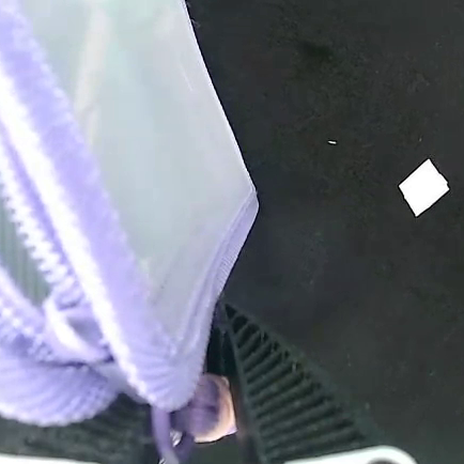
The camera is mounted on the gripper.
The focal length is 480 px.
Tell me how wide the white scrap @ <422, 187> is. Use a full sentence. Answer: To grasp the white scrap @ <422, 187>, the gripper must open about 2.5 cm.
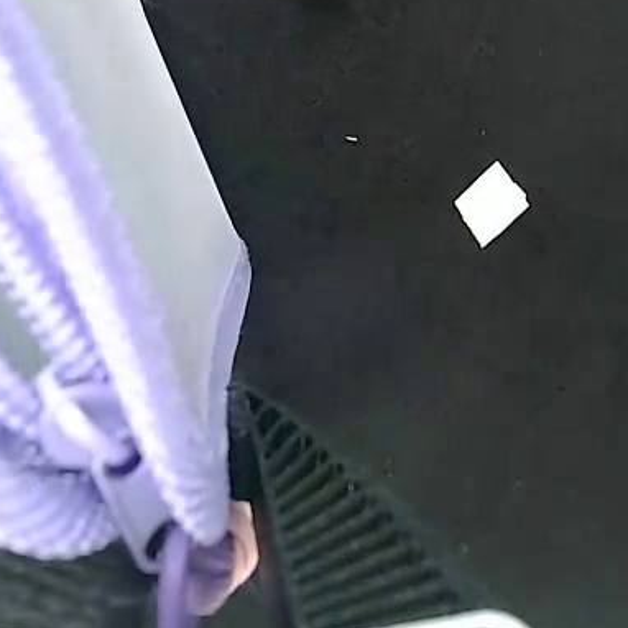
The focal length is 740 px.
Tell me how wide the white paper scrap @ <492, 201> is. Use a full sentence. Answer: To grasp the white paper scrap @ <492, 201>, the gripper must open about 2.5 cm.
